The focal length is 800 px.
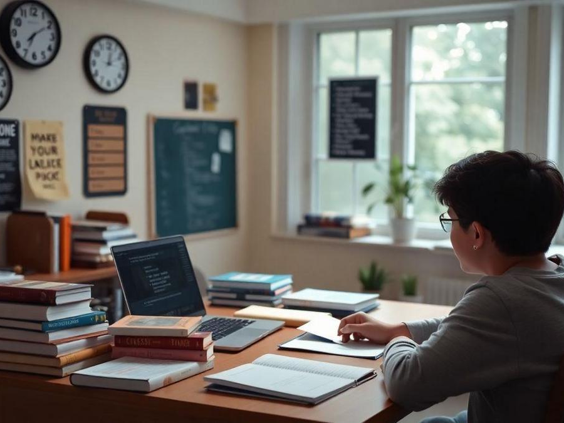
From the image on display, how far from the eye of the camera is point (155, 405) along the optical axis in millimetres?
1878

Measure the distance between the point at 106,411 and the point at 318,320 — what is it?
86 centimetres

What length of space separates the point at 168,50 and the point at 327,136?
120cm

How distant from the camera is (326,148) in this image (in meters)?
5.30

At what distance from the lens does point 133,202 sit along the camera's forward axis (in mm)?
4462

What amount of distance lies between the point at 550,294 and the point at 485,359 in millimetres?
225

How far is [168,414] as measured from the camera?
190 centimetres

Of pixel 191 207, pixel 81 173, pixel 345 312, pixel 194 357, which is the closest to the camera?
pixel 194 357

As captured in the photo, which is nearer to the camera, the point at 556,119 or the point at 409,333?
the point at 409,333

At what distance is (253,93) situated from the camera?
5.26 meters

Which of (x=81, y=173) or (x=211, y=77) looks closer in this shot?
(x=81, y=173)

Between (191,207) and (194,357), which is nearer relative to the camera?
(194,357)

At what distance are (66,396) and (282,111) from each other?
3416 mm

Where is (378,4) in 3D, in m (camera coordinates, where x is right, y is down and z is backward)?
(0.57, -1.22, -4.70)

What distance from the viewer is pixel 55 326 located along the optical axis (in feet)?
6.75

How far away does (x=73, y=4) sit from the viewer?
401 cm

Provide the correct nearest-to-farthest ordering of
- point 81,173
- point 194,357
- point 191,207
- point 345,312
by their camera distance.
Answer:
point 194,357
point 345,312
point 81,173
point 191,207

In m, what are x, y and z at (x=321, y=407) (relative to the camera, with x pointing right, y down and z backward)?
(0.09, 0.44, -1.80)

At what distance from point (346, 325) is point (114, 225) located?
69.7 inches

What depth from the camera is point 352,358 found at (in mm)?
2222

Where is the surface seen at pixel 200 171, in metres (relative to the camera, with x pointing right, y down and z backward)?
(-0.50, -0.25, -4.91)

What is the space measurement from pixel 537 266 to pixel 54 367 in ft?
4.02

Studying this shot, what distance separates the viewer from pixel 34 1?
3774mm
